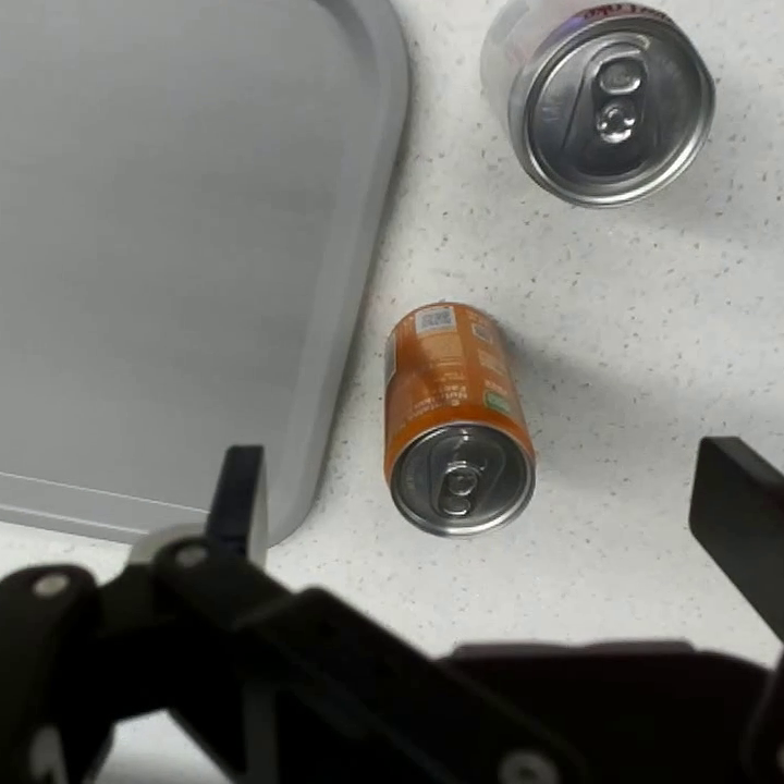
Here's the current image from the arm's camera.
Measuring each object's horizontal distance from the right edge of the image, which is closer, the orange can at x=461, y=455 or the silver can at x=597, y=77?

The silver can

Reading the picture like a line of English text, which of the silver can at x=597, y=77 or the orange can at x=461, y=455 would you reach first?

The orange can

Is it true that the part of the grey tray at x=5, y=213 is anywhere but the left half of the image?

No

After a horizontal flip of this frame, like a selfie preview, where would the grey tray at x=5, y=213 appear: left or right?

Right

